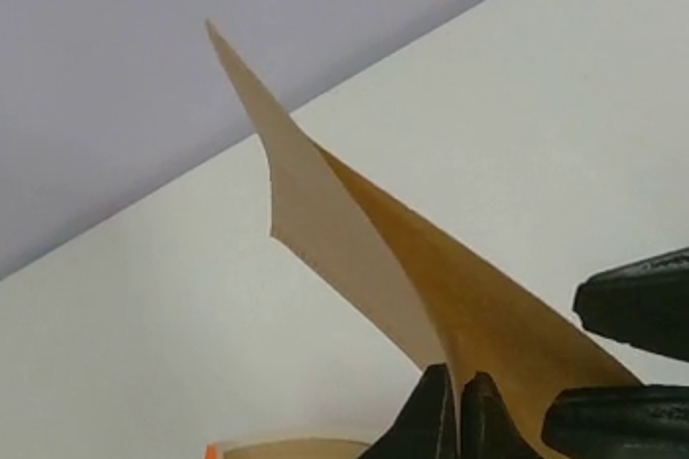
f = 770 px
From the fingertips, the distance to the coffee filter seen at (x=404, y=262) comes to 3 centimeters.
